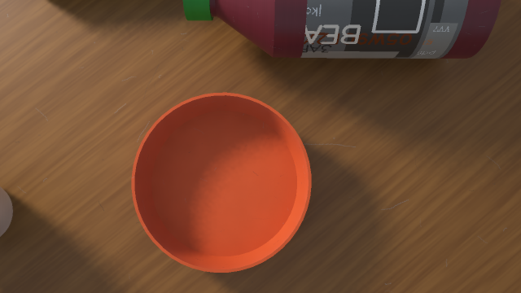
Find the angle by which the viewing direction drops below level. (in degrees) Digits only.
83
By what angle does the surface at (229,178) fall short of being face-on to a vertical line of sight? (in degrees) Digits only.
0
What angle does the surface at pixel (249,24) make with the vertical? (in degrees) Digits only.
21
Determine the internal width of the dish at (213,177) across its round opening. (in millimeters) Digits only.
90
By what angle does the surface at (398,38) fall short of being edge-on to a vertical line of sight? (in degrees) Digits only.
26
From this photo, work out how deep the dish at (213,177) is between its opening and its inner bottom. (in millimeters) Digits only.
20
